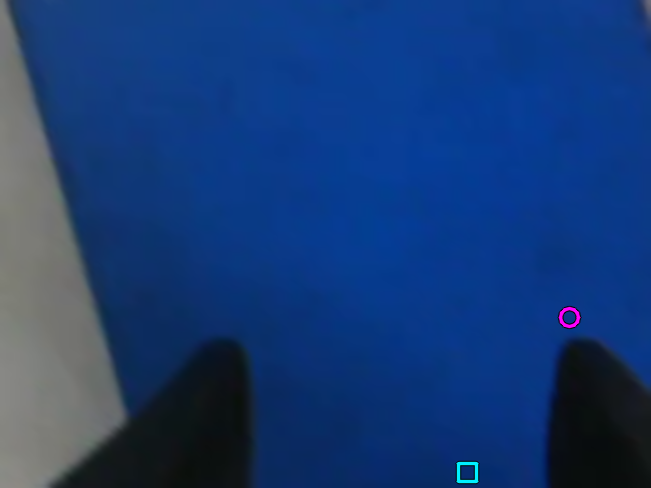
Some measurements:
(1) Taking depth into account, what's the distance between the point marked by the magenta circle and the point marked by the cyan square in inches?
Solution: 1.6
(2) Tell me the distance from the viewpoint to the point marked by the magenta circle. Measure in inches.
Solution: 7.8
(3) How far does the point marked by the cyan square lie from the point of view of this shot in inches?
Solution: 8.1
